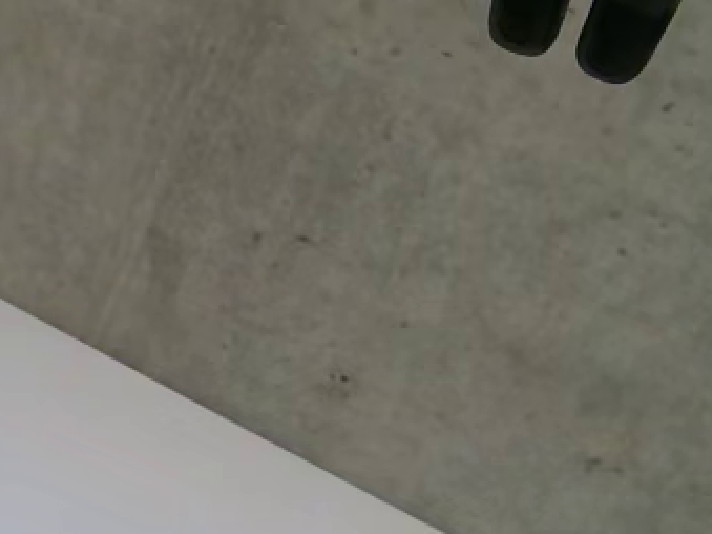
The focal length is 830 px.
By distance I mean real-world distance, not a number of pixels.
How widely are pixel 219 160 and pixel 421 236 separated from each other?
174mm

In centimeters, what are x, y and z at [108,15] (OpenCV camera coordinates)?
(-20.5, -20.8, 66.7)

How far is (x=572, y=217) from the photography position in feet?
2.063

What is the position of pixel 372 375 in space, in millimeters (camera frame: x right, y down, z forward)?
(12, 87, 673)

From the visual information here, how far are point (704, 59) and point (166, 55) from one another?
1.324 feet

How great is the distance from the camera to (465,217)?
2.106 feet

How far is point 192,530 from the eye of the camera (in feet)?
1.778

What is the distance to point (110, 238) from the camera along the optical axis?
0.695 m

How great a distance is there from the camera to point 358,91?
642 mm

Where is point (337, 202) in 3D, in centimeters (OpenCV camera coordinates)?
(-1.6, -5.1, 65.7)

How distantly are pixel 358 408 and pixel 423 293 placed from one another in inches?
4.32

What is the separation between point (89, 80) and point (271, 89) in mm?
160

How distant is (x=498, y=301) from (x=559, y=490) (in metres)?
0.156

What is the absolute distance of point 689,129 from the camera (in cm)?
60.6

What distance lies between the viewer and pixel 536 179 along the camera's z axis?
0.629 m

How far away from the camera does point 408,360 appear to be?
0.666 m

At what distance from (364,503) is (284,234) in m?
0.225

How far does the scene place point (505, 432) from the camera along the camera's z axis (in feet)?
2.169
